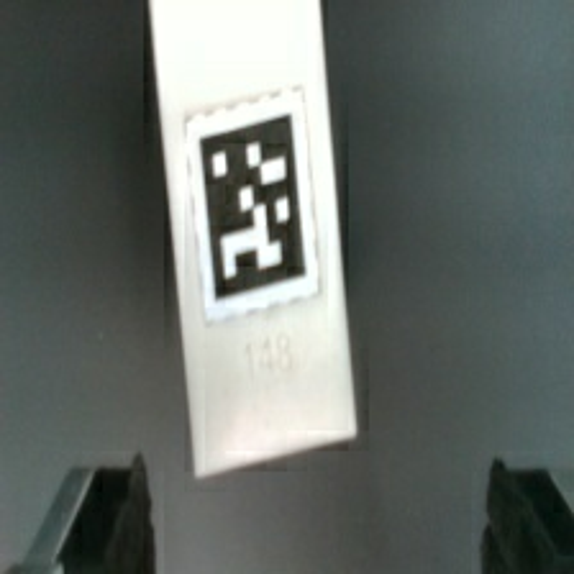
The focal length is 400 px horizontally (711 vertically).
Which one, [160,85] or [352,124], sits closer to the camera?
[160,85]

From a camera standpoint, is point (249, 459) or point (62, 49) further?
point (62, 49)

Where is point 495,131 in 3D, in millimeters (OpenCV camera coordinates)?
(60, -25, 119)

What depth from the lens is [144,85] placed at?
0.12 metres

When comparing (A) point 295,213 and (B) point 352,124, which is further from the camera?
(B) point 352,124

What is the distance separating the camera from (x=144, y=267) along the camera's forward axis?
121 mm

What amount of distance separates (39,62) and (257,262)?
0.268ft

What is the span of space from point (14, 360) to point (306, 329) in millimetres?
94

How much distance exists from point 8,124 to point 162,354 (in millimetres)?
59

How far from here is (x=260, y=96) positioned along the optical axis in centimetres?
8.5

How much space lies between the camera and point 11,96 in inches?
4.71

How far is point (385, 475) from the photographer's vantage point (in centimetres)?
12.2

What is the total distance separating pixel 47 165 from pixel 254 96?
0.07 m

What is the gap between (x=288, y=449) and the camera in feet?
0.29

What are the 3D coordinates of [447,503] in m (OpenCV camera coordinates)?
(0.047, 0.037, 0.122)

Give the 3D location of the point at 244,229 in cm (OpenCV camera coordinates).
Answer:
(-1.0, -0.6, 8.6)

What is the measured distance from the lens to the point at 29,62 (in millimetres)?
119

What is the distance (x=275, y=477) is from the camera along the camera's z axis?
12.2 centimetres

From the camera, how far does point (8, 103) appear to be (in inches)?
4.71

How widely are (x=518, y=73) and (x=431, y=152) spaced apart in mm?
28

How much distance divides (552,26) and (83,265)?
14.3cm
